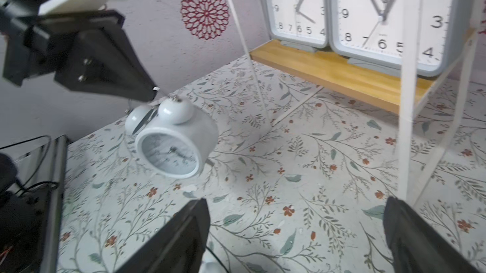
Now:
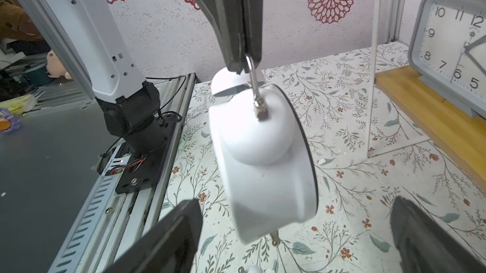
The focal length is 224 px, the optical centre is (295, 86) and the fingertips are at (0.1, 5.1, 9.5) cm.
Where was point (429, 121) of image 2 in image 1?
[293, 65]
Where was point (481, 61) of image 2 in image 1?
[306, 14]
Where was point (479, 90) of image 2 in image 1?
[312, 34]
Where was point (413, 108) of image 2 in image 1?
[282, 62]
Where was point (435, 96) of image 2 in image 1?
[292, 50]
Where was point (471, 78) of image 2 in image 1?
[306, 27]
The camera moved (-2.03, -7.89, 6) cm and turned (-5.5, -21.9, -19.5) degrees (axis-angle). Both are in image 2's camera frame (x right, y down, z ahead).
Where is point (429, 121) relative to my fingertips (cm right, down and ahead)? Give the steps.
Match in image 1: (293, 65)
Lens distortion: small
With the camera's turn undone = (293, 65) rotated by (5.5, 21.9, 19.5) degrees = (394, 57)
Shift in y = 57 − 121 = -64 px
Pixels from centre = 57 − 86 = -29 px
Depth = (focal length × move down − pixels from centre × move ahead) / shift = (224 × (-7.89) − (-29) × 6) / (-64) = (-1767.36 − (-174)) / (-64) = -1593.36 / (-64) = 24.9 cm
Right of the camera ≈ 14.7 cm
Down from the camera ≈ 3.6 cm
From the fingertips = (right, down, depth) − fingertips = (14.7, 3.6, 24.9) − (0.1, 5.1, 9.5) = (14.6, -1.5, 15.4) cm
Between the fingers? no
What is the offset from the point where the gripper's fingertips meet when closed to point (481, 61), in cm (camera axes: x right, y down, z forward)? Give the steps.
Match in image 1: (306, 14)
Lens distortion: small, but non-square pixels can throw off triangulation
Depth by eye ≈ 24.2 cm
Right of the camera ≈ 20.0 cm
Down from the camera ≈ -2.5 cm
From the fingertips = (right, down, depth) − fingertips = (20.0, -2.5, 24.2) − (0.1, 5.1, 9.5) = (19.9, -7.6, 14.7) cm
Between the fingers? no
